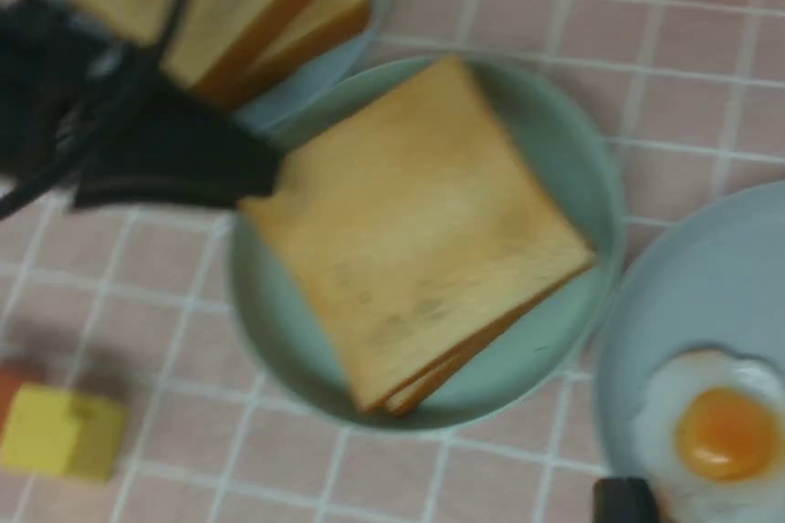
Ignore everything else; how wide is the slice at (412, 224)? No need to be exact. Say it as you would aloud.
Eleven centimetres.
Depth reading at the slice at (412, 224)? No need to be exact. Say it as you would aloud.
Thirty-six centimetres.
